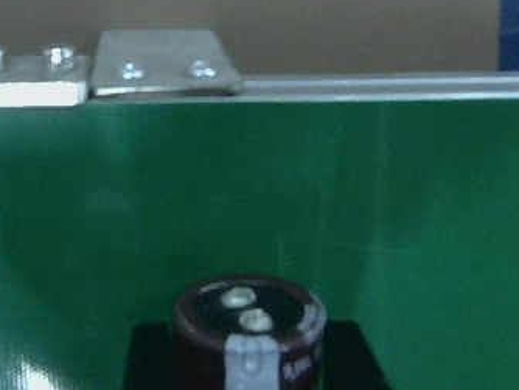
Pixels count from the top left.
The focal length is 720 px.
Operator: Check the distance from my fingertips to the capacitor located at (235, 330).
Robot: 1.2 inches.
